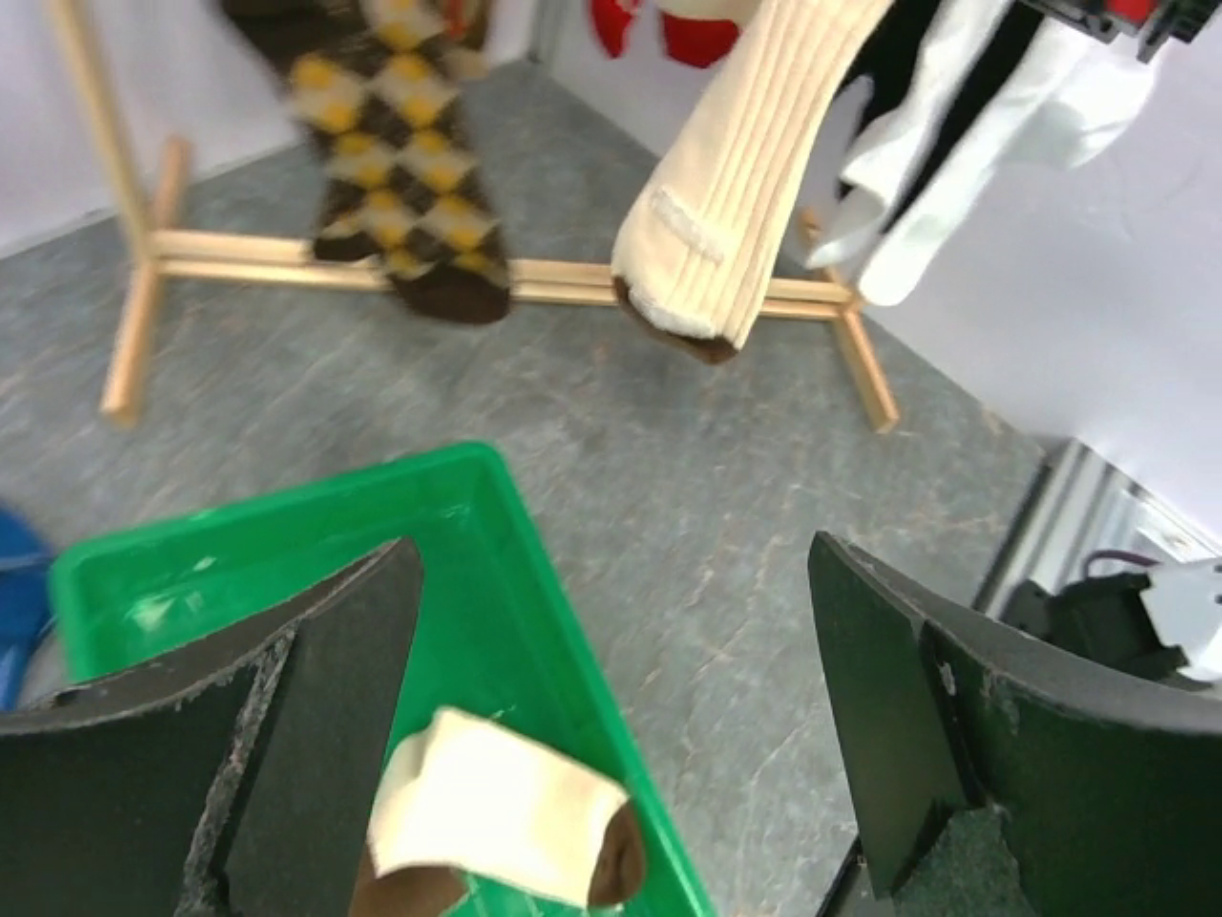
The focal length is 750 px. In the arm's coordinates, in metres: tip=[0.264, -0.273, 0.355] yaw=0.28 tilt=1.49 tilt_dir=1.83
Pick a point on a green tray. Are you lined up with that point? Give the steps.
Green tray: pixel (499, 650)
Going straight down, the gripper lands at: (474, 822)
Gap right in the picture: about 0.006 m
Gap up in the picture: about 0.104 m
Picture right, in the arm's axes = (cos(yaw), sin(yaw)) = (cos(0.28), sin(0.28)) = (0.961, 0.276)
Picture up, in the arm's axes = (-sin(yaw), cos(yaw)) = (-0.276, 0.961)
Move = gap right * picture right + gap up * picture up = 0.006 * (0.961, 0.276) + 0.104 * (-0.276, 0.961) = (-0.023, 0.102) m
Target = tip + move = (0.264, -0.273) + (-0.023, 0.102) = (0.241, -0.171) m
Distance to move = sqrt((-0.023)^2 + 0.102^2) = 0.105 m
Lined up (within 0.02 m)? 0.105 >= 0.02, so no
